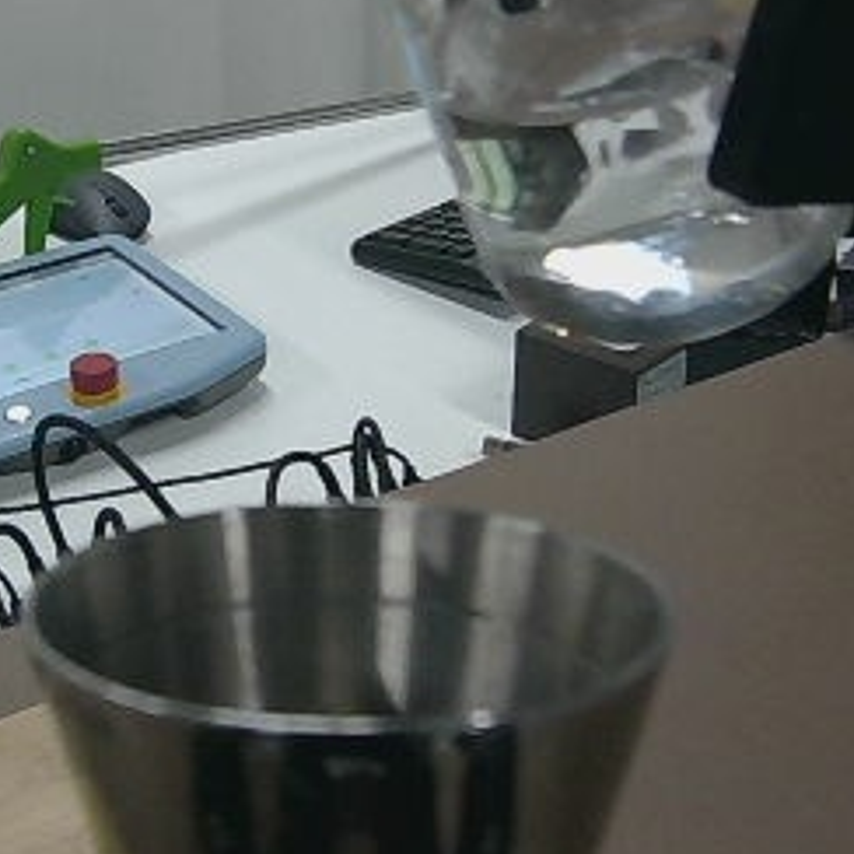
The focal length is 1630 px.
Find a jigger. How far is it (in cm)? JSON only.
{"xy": [414, 789], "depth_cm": 9.0}
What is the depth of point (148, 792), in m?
0.10
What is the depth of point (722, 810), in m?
0.53
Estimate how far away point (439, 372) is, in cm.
103.8
